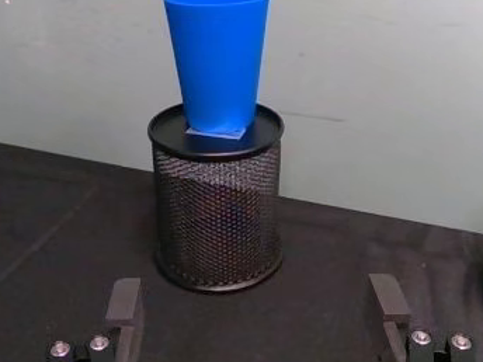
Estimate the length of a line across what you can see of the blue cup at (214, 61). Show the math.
Actual size: about 5.0 cm
Edge pixels: (176, 61), (261, 61)
Size in pixels = 261 - 176 = 85 px
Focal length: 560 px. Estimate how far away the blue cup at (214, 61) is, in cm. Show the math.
Depth = focal length * actual size / size in pixels = 560 * 5.0 / 85 = 32.9 cm
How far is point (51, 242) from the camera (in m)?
0.400
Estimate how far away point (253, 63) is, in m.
0.325
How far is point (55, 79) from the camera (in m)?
0.857
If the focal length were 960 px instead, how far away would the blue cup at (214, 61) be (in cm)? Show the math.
Depth = focal length * actual size / size in pixels = 960 * 5.0 / 85 = 56.5 cm
